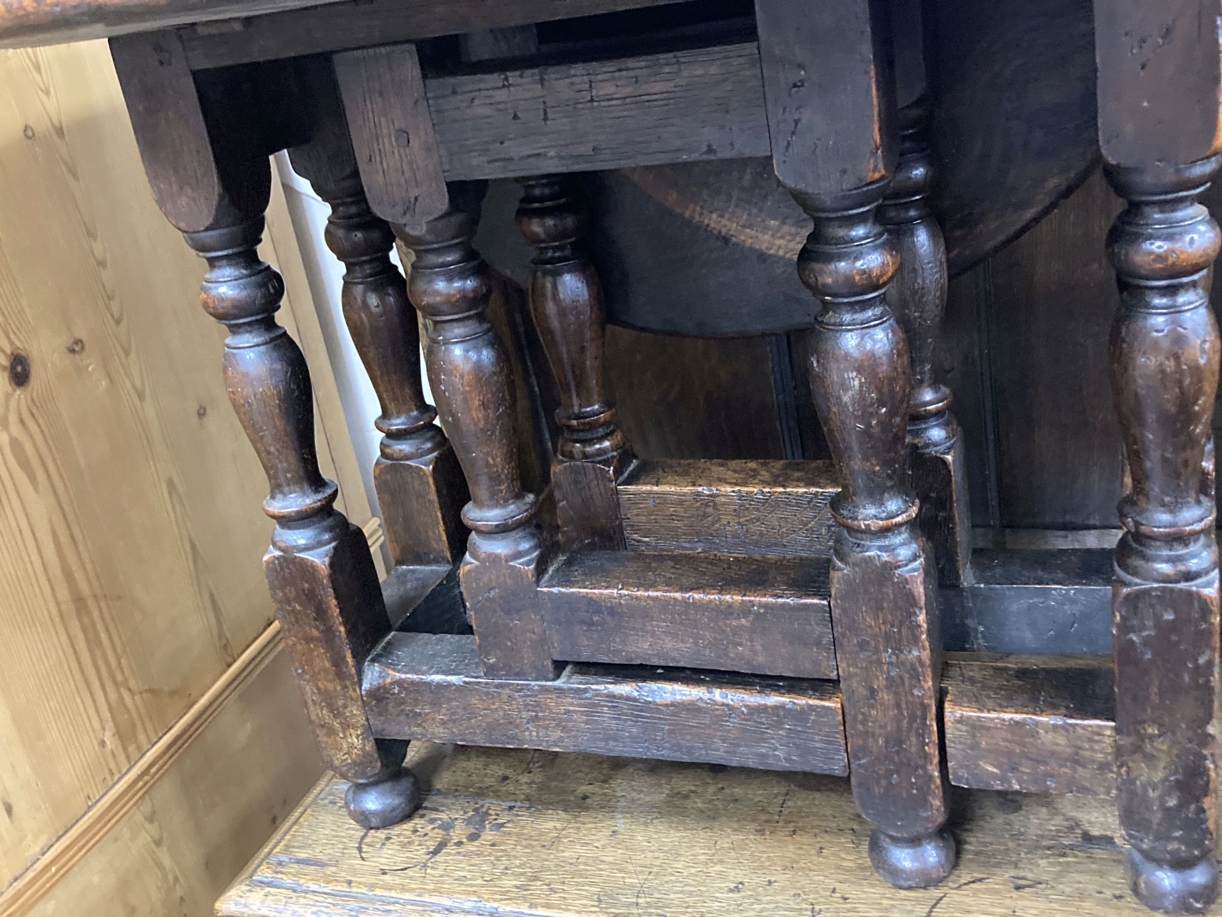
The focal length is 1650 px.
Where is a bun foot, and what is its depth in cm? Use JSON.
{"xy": [912, 858], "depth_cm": 114.9}
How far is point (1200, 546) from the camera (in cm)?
102.7
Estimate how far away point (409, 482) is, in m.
1.382
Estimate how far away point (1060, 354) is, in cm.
148.1
